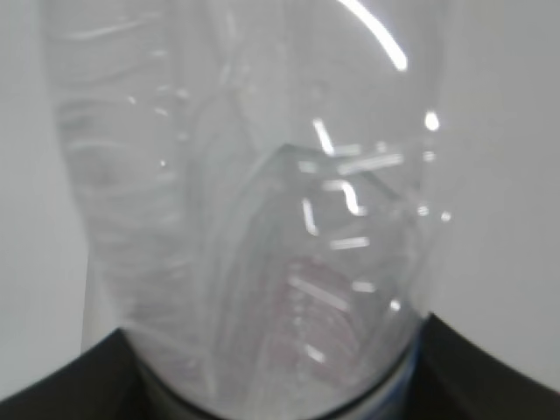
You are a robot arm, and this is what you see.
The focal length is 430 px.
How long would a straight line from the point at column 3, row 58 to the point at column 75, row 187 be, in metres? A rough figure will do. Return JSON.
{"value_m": 0.14}
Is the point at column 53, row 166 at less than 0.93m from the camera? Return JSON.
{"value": true}
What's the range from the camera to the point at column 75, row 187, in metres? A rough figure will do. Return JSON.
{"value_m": 0.46}
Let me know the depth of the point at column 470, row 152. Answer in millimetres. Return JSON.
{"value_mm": 373}
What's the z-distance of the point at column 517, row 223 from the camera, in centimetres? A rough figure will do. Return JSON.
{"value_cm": 35}
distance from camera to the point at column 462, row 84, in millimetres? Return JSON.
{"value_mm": 383}
